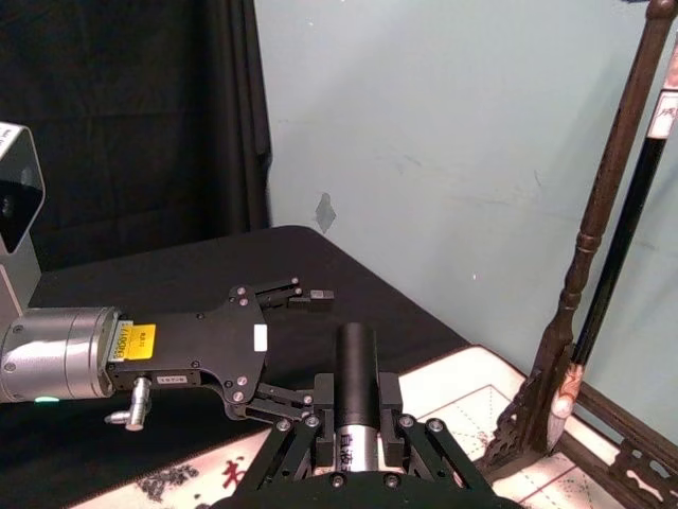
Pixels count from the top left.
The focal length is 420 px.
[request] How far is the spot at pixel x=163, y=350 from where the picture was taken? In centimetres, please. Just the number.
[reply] 26.0
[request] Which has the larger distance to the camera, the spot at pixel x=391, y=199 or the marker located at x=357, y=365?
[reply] spot at pixel x=391, y=199
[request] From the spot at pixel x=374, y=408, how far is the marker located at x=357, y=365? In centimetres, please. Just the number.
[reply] 1.7
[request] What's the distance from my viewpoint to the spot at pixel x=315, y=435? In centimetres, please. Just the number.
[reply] 14.0
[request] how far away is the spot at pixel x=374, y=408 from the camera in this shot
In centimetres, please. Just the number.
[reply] 15.5
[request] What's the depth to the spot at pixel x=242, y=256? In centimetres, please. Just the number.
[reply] 67.8
